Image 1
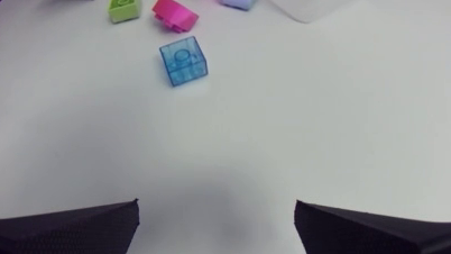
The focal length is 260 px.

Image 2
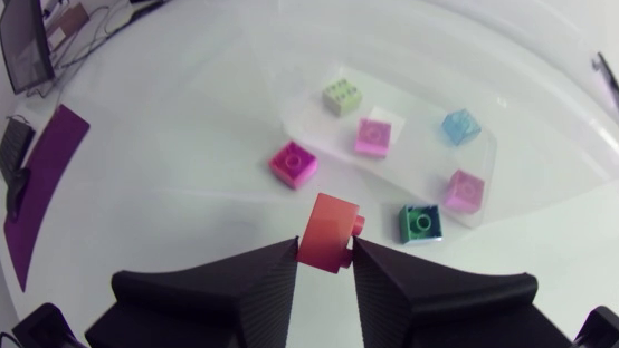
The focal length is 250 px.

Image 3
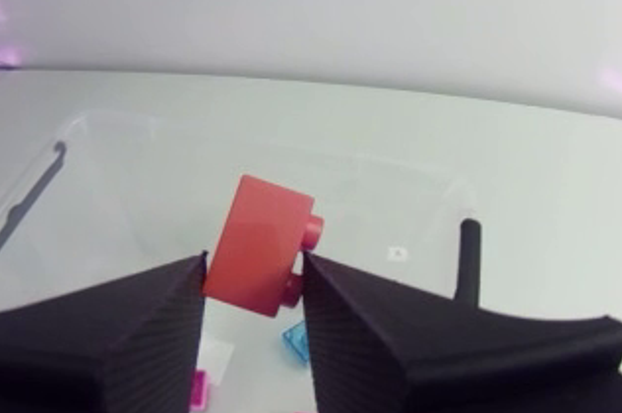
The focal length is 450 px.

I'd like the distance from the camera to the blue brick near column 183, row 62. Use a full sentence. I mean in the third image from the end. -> From where the picture was taken, the blue brick near column 183, row 62 is about 19.7 cm away.
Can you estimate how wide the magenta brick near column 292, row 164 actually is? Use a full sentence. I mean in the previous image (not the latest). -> The estimated width of the magenta brick near column 292, row 164 is 3.6 cm.
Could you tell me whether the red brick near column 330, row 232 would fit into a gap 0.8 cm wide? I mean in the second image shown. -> no
